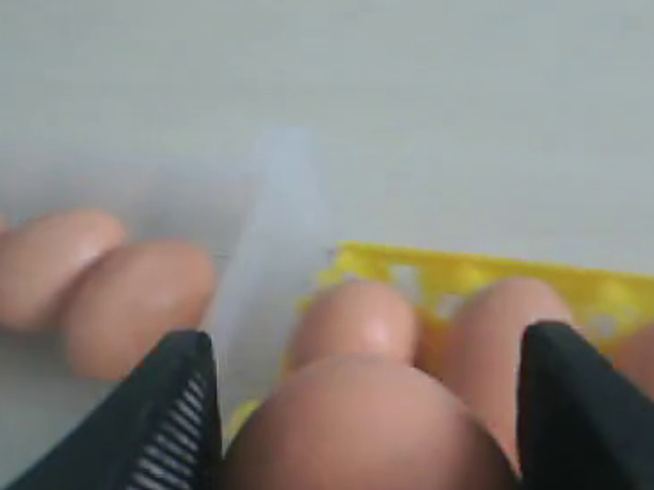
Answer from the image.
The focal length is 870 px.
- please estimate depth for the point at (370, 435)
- 4.0 in
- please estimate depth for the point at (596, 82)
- 15.0 in
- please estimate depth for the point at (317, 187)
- 15.1 in
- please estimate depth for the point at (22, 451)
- 13.6 in
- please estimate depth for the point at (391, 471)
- 3.9 in
